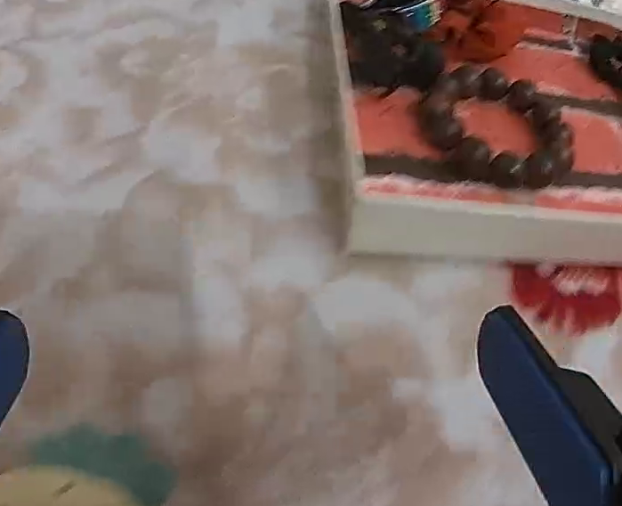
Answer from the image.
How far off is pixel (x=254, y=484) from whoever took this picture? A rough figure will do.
From the viewpoint of this photo, pixel (x=254, y=484) is 17 cm away.
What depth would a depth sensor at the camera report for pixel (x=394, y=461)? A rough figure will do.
Relative to the camera, pixel (x=394, y=461) sits at a depth of 18 cm.
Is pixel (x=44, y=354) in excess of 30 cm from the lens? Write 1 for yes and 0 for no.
0
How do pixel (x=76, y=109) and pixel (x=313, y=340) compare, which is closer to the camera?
The nearer to the camera, of pixel (x=76, y=109) and pixel (x=313, y=340), is pixel (x=313, y=340).
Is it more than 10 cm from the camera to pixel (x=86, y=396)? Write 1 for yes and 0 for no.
1
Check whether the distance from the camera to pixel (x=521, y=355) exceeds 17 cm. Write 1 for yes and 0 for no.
0
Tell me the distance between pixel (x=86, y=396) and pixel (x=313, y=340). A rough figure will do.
The Euclidean distance from pixel (x=86, y=396) to pixel (x=313, y=340) measures 9 cm.
